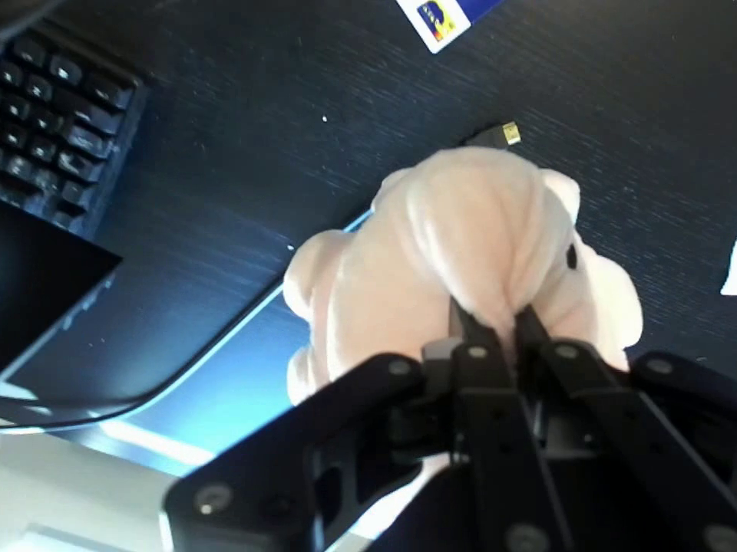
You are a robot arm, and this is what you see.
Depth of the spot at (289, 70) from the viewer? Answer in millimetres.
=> 399 mm
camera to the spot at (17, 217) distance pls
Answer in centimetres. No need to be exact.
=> 34 cm
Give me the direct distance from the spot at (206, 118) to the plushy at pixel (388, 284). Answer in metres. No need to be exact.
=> 0.30 m
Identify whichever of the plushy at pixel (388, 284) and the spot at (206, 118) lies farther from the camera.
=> the spot at (206, 118)
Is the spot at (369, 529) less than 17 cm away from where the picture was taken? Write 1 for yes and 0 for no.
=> 1
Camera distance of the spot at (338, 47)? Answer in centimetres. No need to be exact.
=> 39 cm
